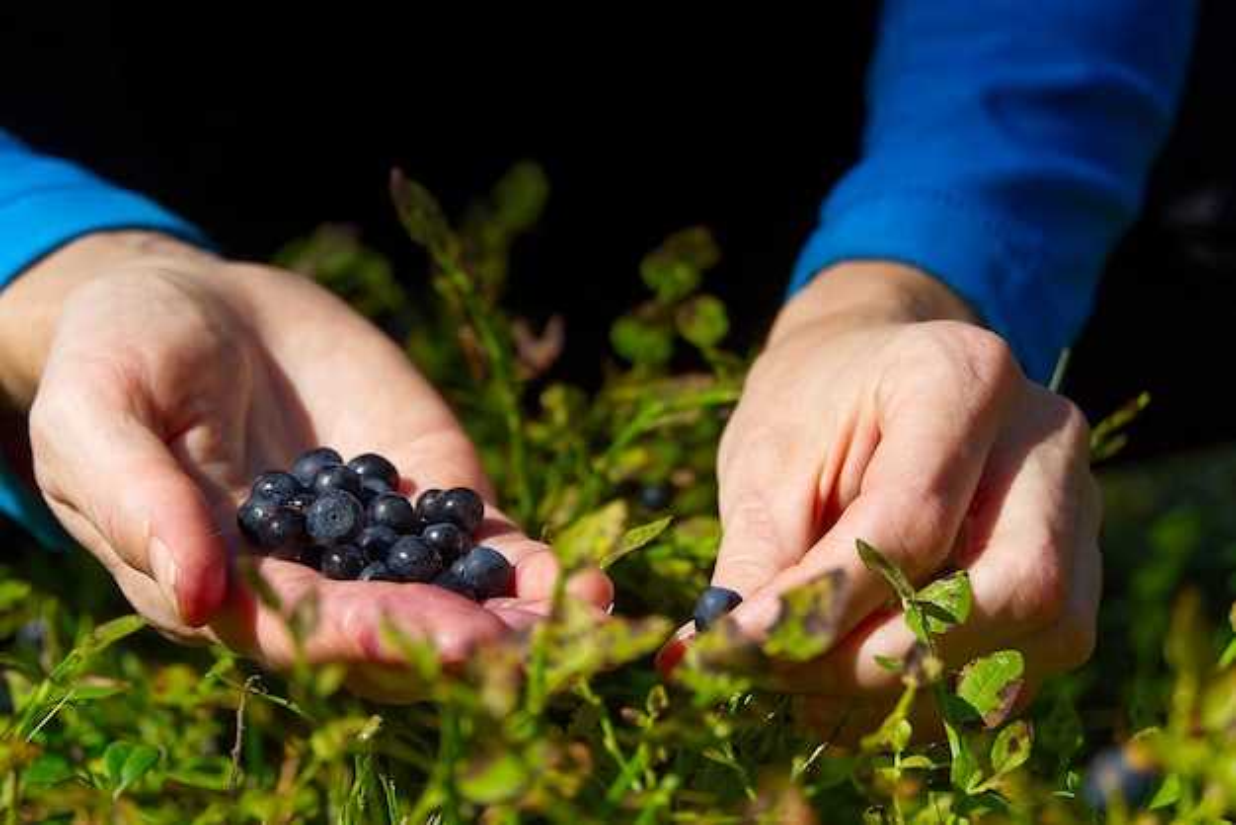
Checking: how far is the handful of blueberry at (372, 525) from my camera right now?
I'd estimate 49.9 centimetres.
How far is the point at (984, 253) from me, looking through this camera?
63.2 centimetres.
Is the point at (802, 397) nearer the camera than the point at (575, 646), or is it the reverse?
The closer one is the point at (575, 646).
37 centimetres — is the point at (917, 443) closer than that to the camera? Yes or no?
No.
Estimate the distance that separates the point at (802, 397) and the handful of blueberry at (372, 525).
9.2 centimetres or so.
